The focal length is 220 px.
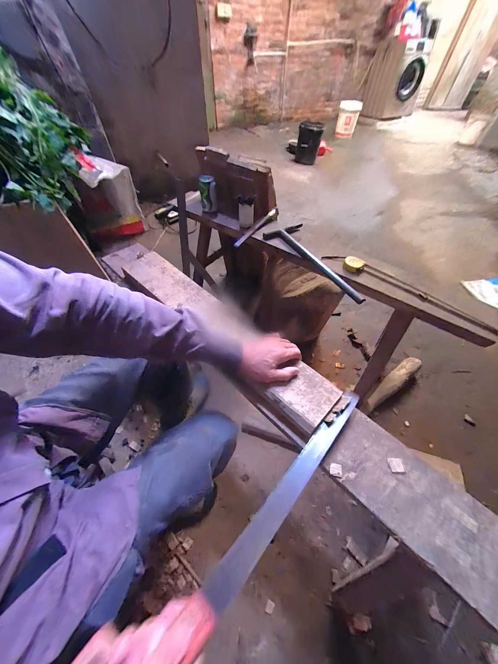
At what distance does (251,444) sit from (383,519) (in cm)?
55.0

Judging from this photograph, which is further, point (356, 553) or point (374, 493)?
point (356, 553)

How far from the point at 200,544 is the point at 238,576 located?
1.678ft

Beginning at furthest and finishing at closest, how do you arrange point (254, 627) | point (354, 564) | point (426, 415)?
point (426, 415) > point (354, 564) > point (254, 627)

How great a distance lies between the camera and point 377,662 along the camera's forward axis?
53.1cm

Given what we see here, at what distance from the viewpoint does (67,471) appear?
373 millimetres

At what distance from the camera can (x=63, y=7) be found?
3.607ft

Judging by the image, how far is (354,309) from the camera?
50.11 inches

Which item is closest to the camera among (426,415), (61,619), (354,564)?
(61,619)

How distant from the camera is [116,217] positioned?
5.078ft

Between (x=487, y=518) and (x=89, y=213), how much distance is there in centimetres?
217.9

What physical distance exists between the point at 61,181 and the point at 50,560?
3.628ft

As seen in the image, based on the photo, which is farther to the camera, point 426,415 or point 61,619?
point 426,415

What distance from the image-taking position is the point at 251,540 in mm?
308

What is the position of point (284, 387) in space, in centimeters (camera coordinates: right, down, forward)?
(6.8, 10.6, 42.7)

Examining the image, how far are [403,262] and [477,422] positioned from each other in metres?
1.200

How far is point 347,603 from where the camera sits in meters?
0.591

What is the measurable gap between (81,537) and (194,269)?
3.156 ft

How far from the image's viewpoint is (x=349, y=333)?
1.163 m

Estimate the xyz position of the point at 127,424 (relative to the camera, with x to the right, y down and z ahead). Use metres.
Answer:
(-0.468, 0.357, 0.854)

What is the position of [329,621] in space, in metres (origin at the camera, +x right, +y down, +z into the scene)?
(0.208, 0.749, 0.574)

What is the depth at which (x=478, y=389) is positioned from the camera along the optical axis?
38.99 inches

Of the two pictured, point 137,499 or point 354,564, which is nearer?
point 137,499
